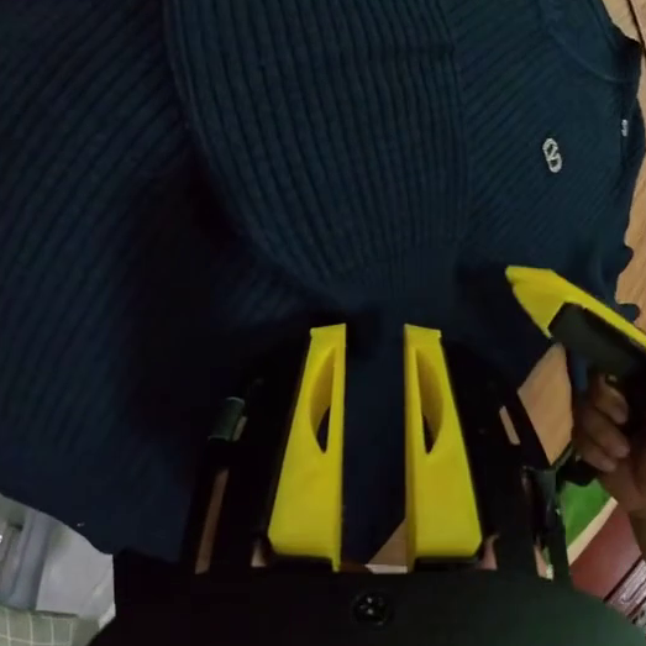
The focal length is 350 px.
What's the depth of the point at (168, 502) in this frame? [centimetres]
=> about 21.2 cm
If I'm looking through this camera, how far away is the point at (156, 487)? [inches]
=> about 8.1 in
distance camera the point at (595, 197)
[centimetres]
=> about 30.5 cm
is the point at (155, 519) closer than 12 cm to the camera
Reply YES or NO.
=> NO
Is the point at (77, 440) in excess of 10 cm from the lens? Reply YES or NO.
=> YES
